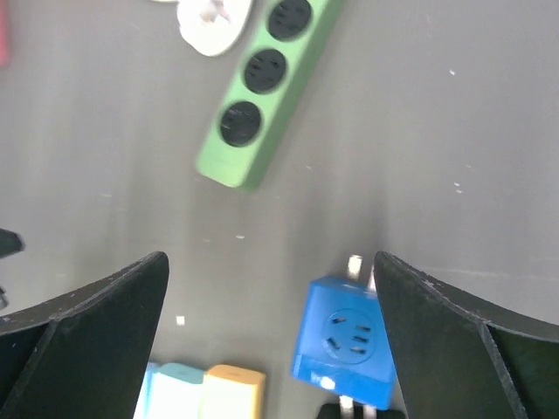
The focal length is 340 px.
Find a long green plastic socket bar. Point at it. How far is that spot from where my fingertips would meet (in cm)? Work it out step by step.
Where the fingertips would meet: at (270, 259), depth ~ 14.9 cm
Long green plastic socket bar: at (239, 168), depth ~ 26.2 cm
Forward = object depth - fingertip depth = 26.2 - 14.9 = 11.3 cm
Right of the fingertips ~ -2.7 cm
Down from the fingertips ~ -5.4 cm
Straight-line distance = sqrt(forward**2 + right**2 + down**2) = sqrt(11.3**2 + (-2.7)**2 + (-5.4)**2) = 12.8 cm
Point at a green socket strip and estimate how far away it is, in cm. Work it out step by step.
Location: (255, 113)
Edges: (237, 71), (298, 99)
Apparent size = sqrt((298 - 237)**2 + (99 - 71)**2) = 67 px
Physical size ~ 5.4 cm
Distance from the camera = focal length * physical size / apparent size = 340 * 5.4 / 67 = 27.4 cm
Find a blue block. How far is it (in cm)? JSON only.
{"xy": [342, 357], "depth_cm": 19.5}
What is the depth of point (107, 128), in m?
0.342
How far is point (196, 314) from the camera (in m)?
0.290
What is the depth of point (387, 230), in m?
0.253
